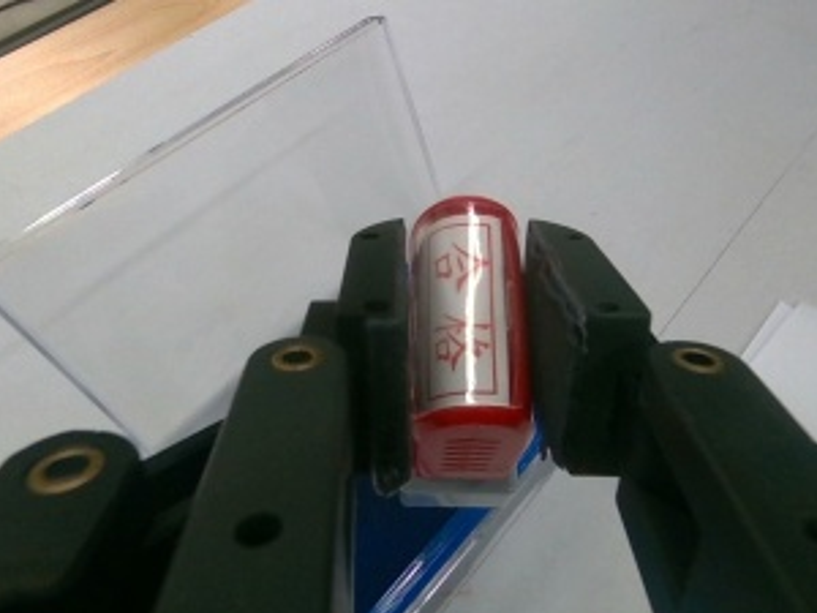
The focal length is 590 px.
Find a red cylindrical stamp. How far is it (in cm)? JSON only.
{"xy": [469, 366], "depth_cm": 9.7}
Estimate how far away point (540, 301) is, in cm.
10.0
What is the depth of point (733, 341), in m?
0.23
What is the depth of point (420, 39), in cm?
33.1
